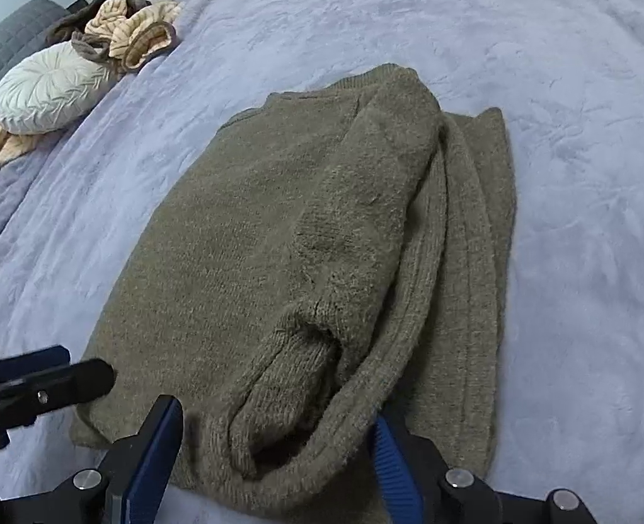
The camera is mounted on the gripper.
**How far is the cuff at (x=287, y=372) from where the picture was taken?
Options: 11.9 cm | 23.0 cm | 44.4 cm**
11.9 cm

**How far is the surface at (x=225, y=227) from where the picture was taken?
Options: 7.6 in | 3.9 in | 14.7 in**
7.6 in

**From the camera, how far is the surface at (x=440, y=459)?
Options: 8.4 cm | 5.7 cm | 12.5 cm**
8.4 cm

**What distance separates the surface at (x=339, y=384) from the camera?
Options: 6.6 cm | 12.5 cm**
12.5 cm

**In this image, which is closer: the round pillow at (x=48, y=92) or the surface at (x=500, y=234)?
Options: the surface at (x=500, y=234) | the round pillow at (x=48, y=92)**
the surface at (x=500, y=234)

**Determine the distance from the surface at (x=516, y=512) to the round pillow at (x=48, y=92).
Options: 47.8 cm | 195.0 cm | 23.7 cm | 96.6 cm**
96.6 cm

